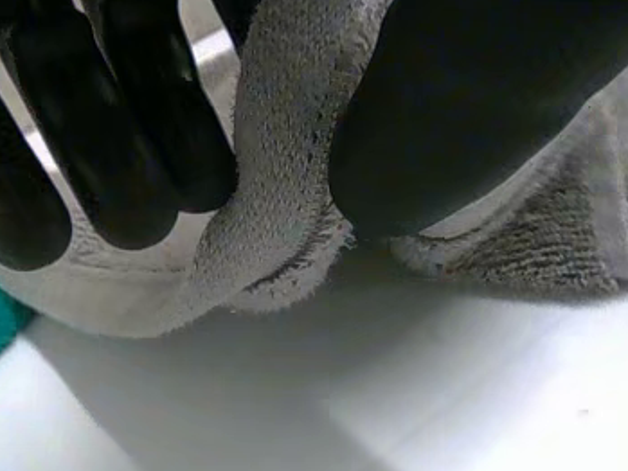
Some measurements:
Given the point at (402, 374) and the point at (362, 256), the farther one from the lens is the point at (362, 256).
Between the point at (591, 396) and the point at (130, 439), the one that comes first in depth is the point at (591, 396).
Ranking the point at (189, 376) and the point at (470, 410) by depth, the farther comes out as the point at (189, 376).
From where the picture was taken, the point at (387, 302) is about 24 centimetres away.
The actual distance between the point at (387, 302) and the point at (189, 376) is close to 7 centimetres.
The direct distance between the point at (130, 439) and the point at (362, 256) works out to 11 centimetres.
